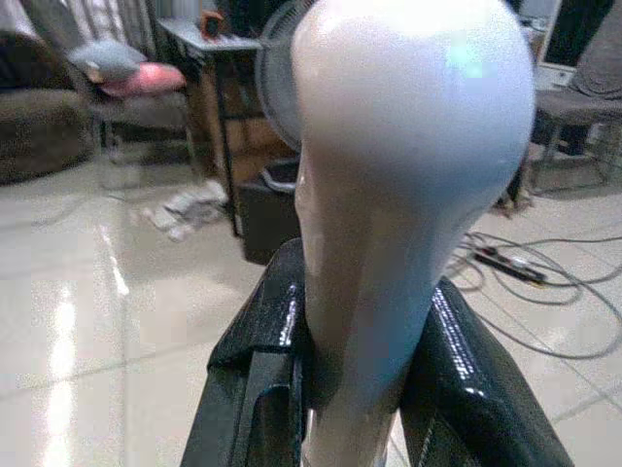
Q: Range to the surface at 385,360?
A: 6.2 cm
Q: How far into the scene is the broom handle at 390,175, counting from the camera?
A: 5.7 cm
Q: camera to the surface at 214,198 distance pls
A: 148.5 cm
Q: How far away does the surface at 207,389 sit from the point where this was shot?
A: 6.5 cm
Q: Tell me the distance between the camera and the surface at 181,231.
A: 143.9 cm
Q: Estimate how far from the lens the surface at 463,321 is.
A: 6.8 cm
Q: Range to the surface at 423,339?
A: 6.6 cm
